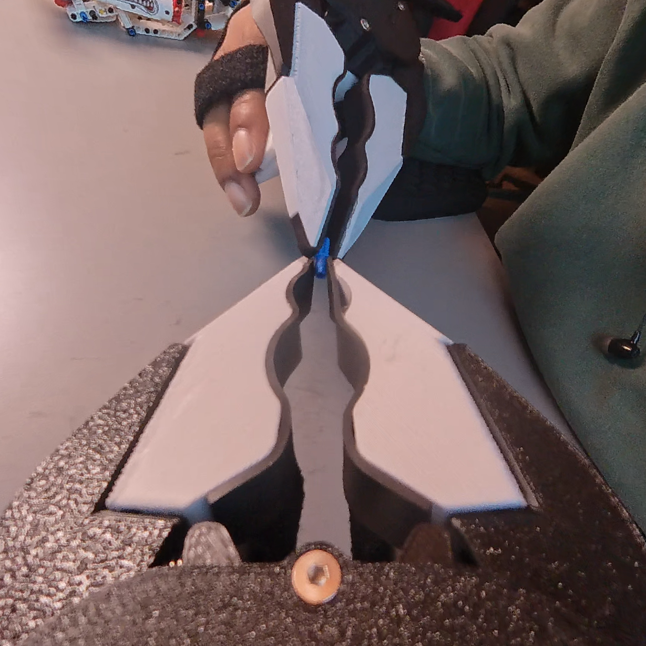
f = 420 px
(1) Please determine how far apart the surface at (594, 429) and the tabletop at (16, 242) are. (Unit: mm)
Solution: Roughly 338 millimetres
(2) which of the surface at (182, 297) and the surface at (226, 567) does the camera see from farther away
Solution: The surface at (182, 297)
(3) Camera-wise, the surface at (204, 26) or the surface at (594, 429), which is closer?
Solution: The surface at (594, 429)
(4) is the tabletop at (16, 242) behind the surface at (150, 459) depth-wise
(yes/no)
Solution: Yes
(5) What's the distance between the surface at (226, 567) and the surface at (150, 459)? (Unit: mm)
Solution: Roughly 25 millimetres
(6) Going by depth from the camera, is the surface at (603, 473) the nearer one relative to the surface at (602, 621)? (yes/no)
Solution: No
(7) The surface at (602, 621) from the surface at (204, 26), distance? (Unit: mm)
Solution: Roughly 527 millimetres
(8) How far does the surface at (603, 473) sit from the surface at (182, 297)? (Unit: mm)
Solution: Roughly 258 millimetres
